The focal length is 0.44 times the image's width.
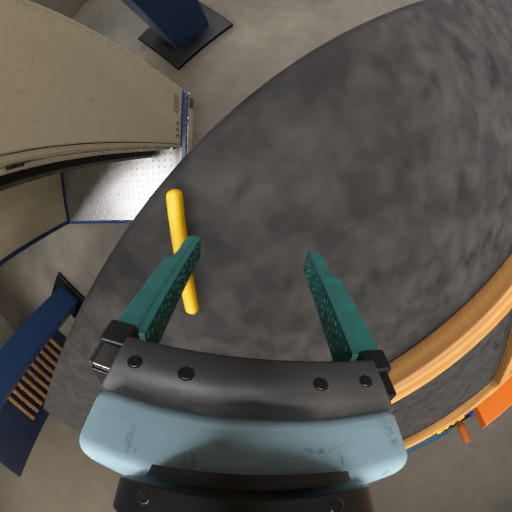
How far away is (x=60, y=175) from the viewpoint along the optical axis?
806 millimetres

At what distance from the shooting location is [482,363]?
1.404 ft

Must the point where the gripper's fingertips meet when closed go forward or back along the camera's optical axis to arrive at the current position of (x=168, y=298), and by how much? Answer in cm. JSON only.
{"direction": "back", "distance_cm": 7.0}

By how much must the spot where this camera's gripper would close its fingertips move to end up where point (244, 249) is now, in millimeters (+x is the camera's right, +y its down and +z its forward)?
(-11, -6, 82)

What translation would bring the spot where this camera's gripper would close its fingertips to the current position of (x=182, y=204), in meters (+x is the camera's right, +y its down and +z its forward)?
(-0.074, -0.051, 0.049)

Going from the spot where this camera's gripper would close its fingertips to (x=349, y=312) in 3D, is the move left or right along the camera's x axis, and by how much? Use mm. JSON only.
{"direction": "right", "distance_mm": 48}

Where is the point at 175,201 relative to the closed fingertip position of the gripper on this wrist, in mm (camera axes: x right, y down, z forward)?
(-79, -53, 42)

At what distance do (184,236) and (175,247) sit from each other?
0.02 meters

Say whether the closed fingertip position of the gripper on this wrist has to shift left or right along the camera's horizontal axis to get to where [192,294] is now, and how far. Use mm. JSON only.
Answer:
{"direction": "left", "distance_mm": 75}

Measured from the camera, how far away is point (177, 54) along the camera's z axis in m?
0.70

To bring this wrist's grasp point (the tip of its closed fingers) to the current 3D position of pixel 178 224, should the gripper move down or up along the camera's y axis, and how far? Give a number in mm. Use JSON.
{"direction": "up", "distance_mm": 31}

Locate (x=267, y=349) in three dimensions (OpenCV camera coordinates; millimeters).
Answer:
(18, 145, 324)

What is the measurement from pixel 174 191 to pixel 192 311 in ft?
0.49

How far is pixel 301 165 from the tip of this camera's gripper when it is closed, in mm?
109

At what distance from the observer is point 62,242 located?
1.18 metres

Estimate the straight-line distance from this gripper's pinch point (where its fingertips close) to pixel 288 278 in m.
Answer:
0.11

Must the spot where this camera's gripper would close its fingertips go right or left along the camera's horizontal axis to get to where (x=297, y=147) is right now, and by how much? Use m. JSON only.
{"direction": "right", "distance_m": 0.043}

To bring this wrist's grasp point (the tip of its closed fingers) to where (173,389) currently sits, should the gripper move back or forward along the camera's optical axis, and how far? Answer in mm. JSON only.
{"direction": "back", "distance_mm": 122}

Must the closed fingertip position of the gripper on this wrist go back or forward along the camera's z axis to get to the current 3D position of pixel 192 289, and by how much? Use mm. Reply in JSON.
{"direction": "forward", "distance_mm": 91}
